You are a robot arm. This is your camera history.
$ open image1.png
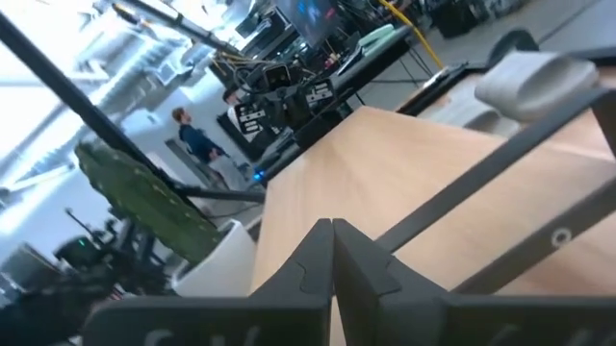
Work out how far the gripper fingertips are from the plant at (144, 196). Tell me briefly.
Around 40.7 centimetres, I'd say.
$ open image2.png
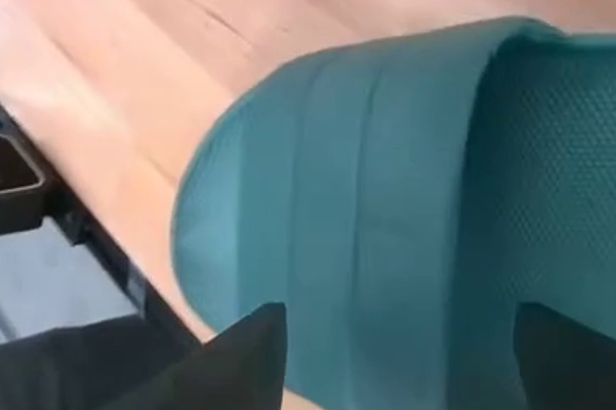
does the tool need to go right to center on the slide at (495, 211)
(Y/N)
Y
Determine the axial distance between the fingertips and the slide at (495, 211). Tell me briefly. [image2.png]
About 1.5 centimetres.
